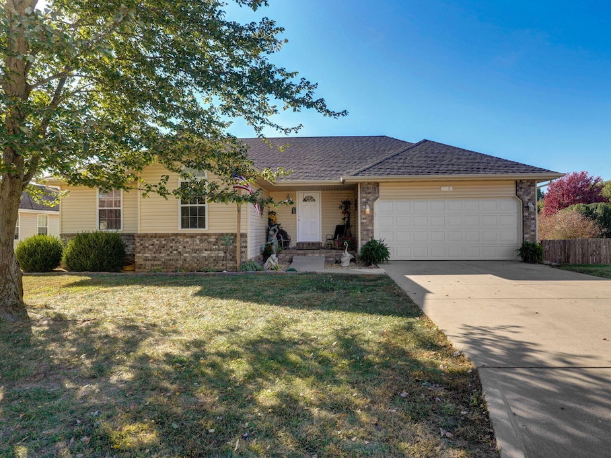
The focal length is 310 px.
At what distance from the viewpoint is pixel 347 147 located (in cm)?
1482

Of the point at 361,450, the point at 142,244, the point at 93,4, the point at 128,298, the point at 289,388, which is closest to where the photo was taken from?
the point at 361,450

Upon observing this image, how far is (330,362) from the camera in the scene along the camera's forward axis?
9.78 ft

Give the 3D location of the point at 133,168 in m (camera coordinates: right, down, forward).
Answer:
(-3.24, -1.14, 6.01)

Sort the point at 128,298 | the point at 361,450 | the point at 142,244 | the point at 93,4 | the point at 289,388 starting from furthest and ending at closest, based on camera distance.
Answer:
1. the point at 142,244
2. the point at 128,298
3. the point at 93,4
4. the point at 289,388
5. the point at 361,450

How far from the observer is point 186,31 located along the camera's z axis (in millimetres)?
5087

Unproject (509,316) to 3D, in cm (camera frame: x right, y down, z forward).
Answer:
(286, 123, 435)

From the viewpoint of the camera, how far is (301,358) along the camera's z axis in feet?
10.2

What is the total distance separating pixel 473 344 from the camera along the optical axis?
3.33 m

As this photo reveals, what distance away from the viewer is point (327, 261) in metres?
11.2

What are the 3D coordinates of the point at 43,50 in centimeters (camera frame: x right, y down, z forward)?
(-310, -211, 379)

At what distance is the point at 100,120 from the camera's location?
4.57m

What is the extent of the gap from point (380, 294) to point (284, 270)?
158 inches

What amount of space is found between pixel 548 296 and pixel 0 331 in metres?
8.37

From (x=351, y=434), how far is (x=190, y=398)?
4.13ft

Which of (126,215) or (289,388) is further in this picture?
(126,215)

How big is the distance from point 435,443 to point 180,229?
955 cm

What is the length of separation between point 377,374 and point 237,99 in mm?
4864

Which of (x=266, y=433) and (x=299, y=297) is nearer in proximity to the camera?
(x=266, y=433)

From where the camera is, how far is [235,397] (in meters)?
2.42

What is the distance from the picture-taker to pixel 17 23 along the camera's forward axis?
10.8ft

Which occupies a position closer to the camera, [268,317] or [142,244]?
[268,317]

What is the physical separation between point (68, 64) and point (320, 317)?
202 inches
